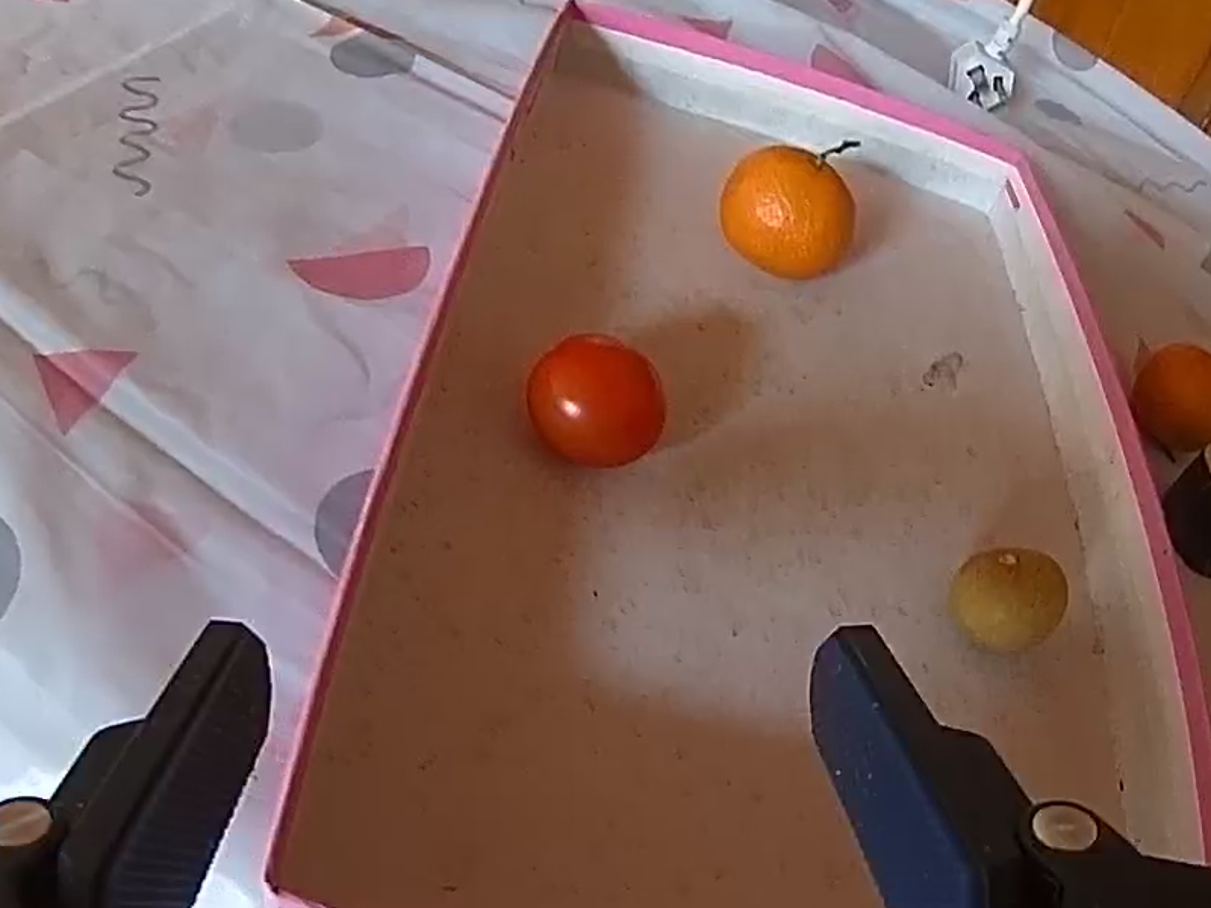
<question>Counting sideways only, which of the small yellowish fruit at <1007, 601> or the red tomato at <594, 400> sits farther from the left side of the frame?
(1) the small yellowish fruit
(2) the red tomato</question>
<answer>1</answer>
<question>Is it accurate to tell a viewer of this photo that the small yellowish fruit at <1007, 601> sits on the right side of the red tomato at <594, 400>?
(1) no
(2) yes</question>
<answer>2</answer>
